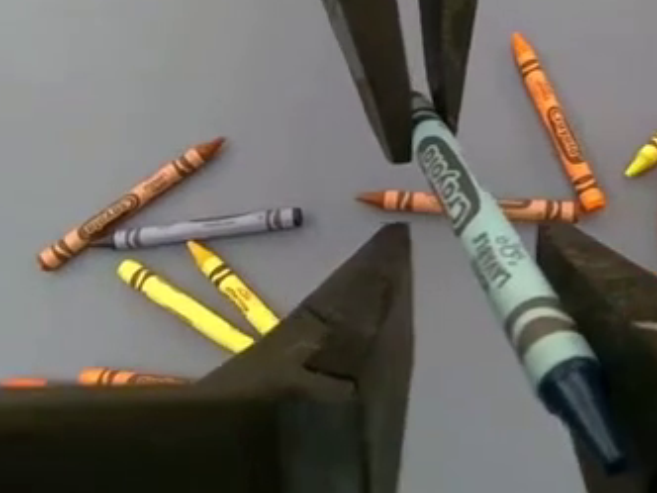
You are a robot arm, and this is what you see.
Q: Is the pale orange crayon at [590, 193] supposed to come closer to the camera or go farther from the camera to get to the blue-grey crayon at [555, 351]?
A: Closer
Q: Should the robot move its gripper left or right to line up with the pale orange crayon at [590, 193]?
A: Right
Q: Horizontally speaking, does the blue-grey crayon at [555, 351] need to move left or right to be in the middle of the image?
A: Left
